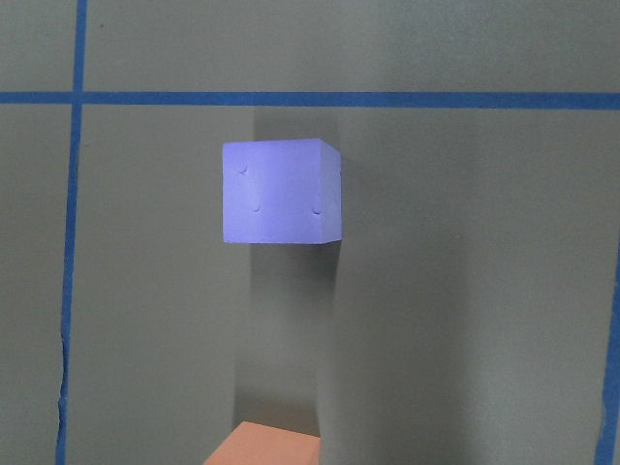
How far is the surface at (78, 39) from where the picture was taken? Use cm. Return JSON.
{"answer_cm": 36.4}

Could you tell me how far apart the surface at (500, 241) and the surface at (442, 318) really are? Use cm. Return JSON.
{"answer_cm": 6.3}

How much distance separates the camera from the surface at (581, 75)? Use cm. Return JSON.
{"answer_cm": 27.3}

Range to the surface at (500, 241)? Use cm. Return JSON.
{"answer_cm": 28.8}

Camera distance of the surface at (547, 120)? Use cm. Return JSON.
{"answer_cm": 27.9}

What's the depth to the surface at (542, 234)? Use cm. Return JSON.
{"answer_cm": 28.2}

